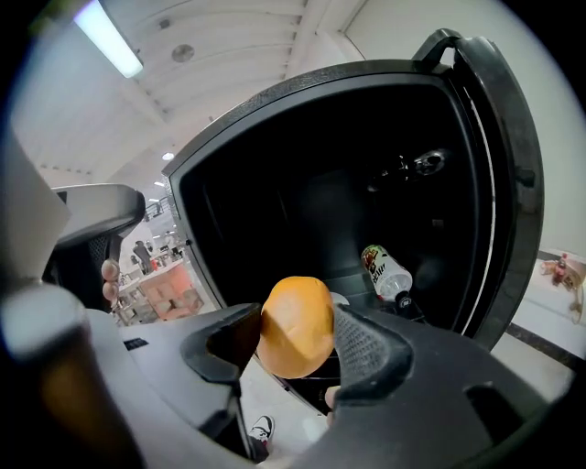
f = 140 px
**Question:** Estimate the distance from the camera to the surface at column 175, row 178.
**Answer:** about 14.9 cm

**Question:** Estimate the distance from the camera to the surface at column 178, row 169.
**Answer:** about 14.5 cm

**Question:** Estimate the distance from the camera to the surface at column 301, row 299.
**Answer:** about 9.6 cm

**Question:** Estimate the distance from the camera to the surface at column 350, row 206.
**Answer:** about 40.9 cm

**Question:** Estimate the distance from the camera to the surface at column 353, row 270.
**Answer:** about 46.2 cm

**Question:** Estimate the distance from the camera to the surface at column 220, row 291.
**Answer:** about 18.5 cm

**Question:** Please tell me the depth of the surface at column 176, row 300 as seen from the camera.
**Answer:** about 148.8 cm

